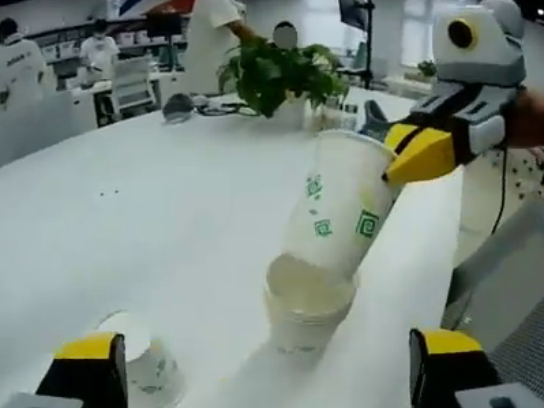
[request] how far away is the white paper cup at (345, 199) from the camera in this shot
Report lengths in mm.
[reply] ~166 mm
[request] how far away is the green plant at (269, 74) from the camera in this shot
Report lengths in mm.
[reply] ~737 mm
[request] What's the white paper cup at (345, 199)'s width (mm)?
[reply] ~57 mm
